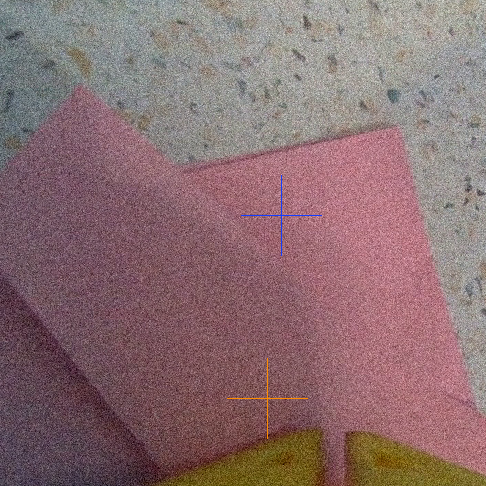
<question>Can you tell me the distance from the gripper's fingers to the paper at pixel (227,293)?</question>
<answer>35 mm.</answer>
